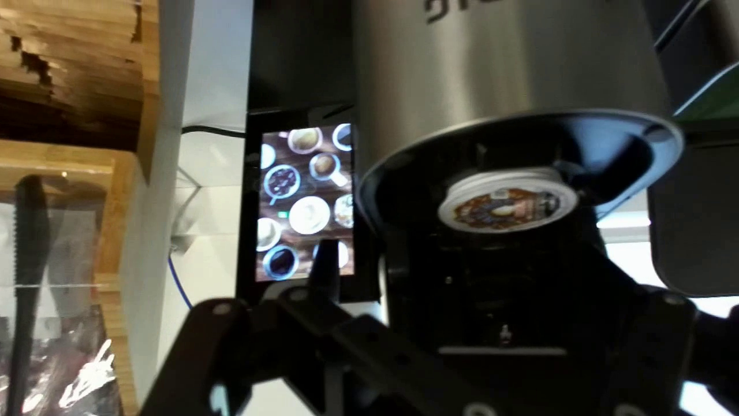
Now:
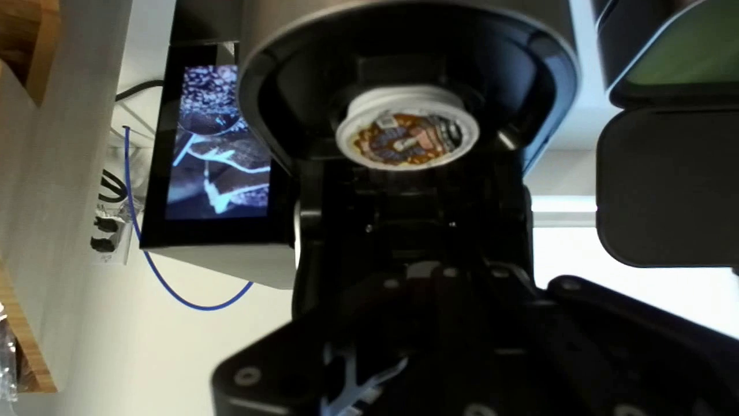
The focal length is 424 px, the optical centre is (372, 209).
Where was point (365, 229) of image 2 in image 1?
[445, 281]
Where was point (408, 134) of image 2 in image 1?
[512, 203]
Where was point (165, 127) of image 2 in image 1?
[249, 189]
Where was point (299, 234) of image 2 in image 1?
[385, 289]
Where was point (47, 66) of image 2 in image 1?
[151, 145]
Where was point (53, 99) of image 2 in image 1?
[154, 174]
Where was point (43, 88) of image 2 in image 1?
[149, 165]
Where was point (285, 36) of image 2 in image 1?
[427, 140]
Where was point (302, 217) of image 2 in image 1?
[389, 274]
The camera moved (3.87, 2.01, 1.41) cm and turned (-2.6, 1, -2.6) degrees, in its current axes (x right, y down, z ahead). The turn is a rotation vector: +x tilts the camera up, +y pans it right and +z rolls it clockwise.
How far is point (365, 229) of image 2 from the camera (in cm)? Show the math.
Match in image 1: (445, 281)
Lens distortion: small
With the camera's turn undone = (445, 281) rotated by (2.6, -1, 2.6) degrees = (434, 264)
Parallax in x = 434 - 365 = 69 px
Pixels from centre = 434 - 372 = 62 px
Depth = (focal length · move right - pixels from centre · move ahead) / parallax = (424 · 3.87 - 62 · 1.41) / 69 = (1640.88 - 87.42) / 69 = 1553.46 / 69 = 22.5 cm
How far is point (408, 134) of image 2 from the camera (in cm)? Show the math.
Match in image 1: (512, 203)
Lens distortion: small
With the camera's turn undone = (512, 203) rotated by (2.6, -1, 2.6) degrees = (505, 190)
Parallax in x = 505 - 408 = 97 px
Pixels from centre = 505 - 372 = 133 px
Depth = (focal length · move right - pixels from centre · move ahead) / parallax = (424 · 3.87 - 133 · 1.41) / 97 = (1640.88 - 187.53) / 97 = 1453.35 / 97 = 15.0 cm
